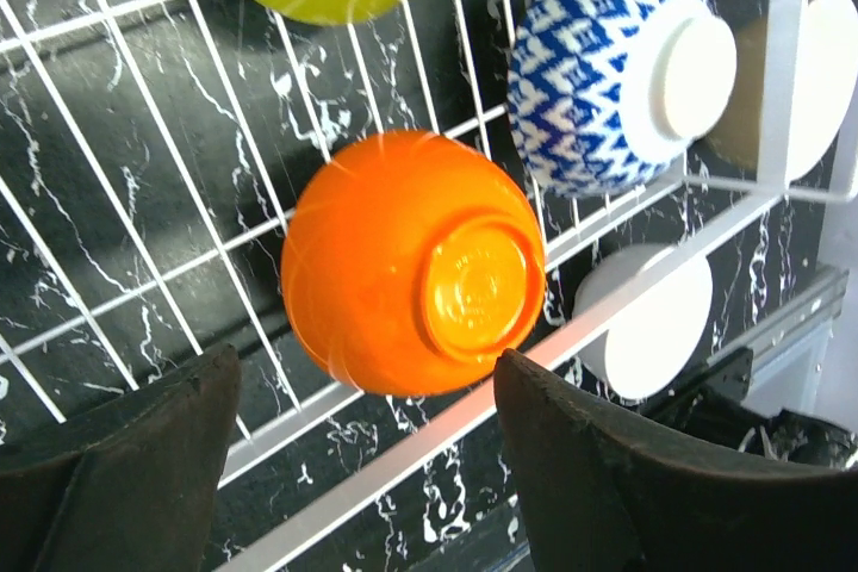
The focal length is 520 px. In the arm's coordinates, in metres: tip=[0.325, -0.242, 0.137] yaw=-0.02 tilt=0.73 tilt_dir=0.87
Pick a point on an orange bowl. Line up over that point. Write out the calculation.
Orange bowl: pixel (412, 262)
Going straight down, the gripper lands at: (289, 292)
Gap right in the picture ≈ 0.032 m
Gap up in the picture ≈ 0.017 m
Picture right, in the arm's axes = (cos(yaw), sin(yaw)) = (cos(-0.02), sin(-0.02)) = (1.000, -0.020)
Picture up, in the arm's axes = (-sin(yaw), cos(yaw)) = (0.020, 1.000)
Move = gap right × picture right + gap up × picture up = 0.032 × (1.000, -0.020) + 0.017 × (0.020, 1.000) = (0.032, 0.016) m
Target = tip + move = (0.325, -0.242) + (0.032, 0.016) = (0.357, -0.226) m
Length of the move = √(0.032² + 0.016²) = 0.036 m
Lined up to begin with (within 0.02 m)? 0.036 ≥ 0.02, so no
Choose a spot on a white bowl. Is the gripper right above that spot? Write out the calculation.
White bowl: pixel (636, 356)
Going straight down, the gripper lands at: (289, 292)
Gap right in the picture ≈ 0.270 m
Gap up in the picture ≈ -0.102 m
Picture right, in the arm's axes = (cos(yaw), sin(yaw)) = (cos(-0.02), sin(-0.02)) = (1.000, -0.020)
Picture up, in the arm's axes = (-sin(yaw), cos(yaw)) = (0.020, 1.000)
Move = gap right × picture right + gap up × picture up = 0.270 × (1.000, -0.020) + (-0.102) × (0.020, 1.000) = (0.268, -0.107) m
Target = tip + move = (0.325, -0.242) + (0.268, -0.107) = (0.593, -0.349) m
Length of the move = √(0.268² + (-0.107)²) = 0.289 m
Lined up (within 0.02 m)? 0.289 ≥ 0.02, so no
